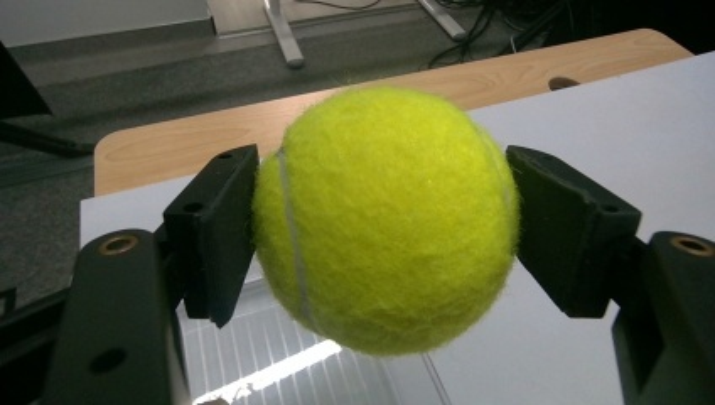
What's the depth of the spot at pixel [569, 232] in this frame?
a) 8 centimeters
b) 13 centimeters
c) 5 centimeters
=> a)
Determine whether the spot at pixel [177, 223] is positioned farther from the camera than the spot at pixel [36, 235].
a) No
b) Yes
=> a)
How far off is the spot at pixel [127, 139] from whoever took this picture?
a) 37 centimeters
b) 57 centimeters
=> a)
Can you tell me whether the spot at pixel [624, 24] or the spot at pixel [235, 19] is closer to the camera?
a) the spot at pixel [235, 19]
b) the spot at pixel [624, 24]
=> b)
what is distance of the spot at pixel [555, 48] to the camera
a) 21 centimeters
b) 33 centimeters
c) 13 centimeters
d) 53 centimeters
=> d)
What is the direct line distance between the spot at pixel [177, 223] and the spot at pixel [36, 235]?
a) 41 centimeters
b) 86 centimeters
c) 126 centimeters
d) 59 centimeters
=> c)
